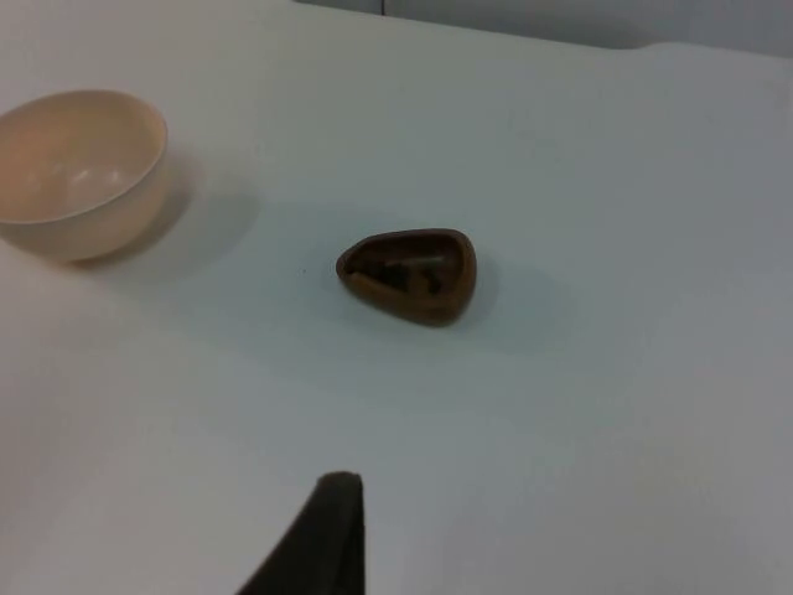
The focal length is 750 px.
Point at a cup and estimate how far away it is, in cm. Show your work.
Location: (408, 274)
Edge pixels: (340, 278), (476, 278)
Size in pixels = 476 - 340 = 136 px
Physical size ~ 9.1 cm
Distance from the camera = focal length * physical size / size in pixels = 750 * 9.1 / 136 = 50.2 cm
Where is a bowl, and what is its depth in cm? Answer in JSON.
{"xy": [77, 170], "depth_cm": 58.9}
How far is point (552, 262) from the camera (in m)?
0.526
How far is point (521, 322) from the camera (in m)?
0.493
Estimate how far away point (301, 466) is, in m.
0.431
